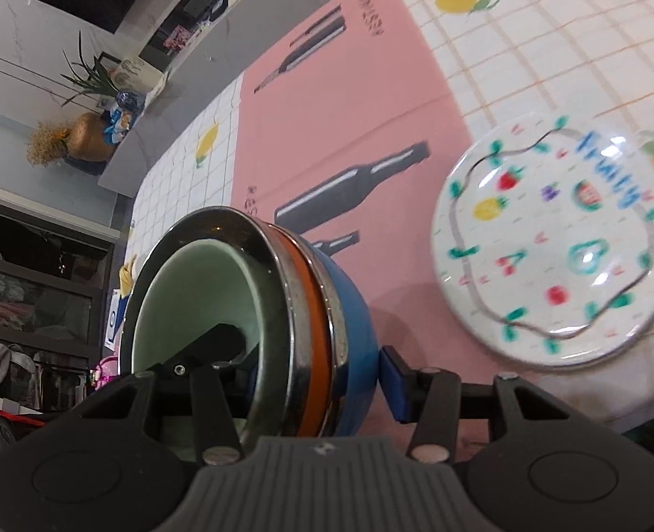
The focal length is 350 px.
Let me check the distance from the surface at (116, 99) to the fruit-patterned plate at pixel (556, 252). Roughly is fine.

84 inches

Could you estimate how far the fruit-patterned plate at pixel (556, 252) is from the camera? Roughly is fine.

6 inches

Please report the distance between the lens and the surface at (116, 99). Roughly is fine.

62 inches

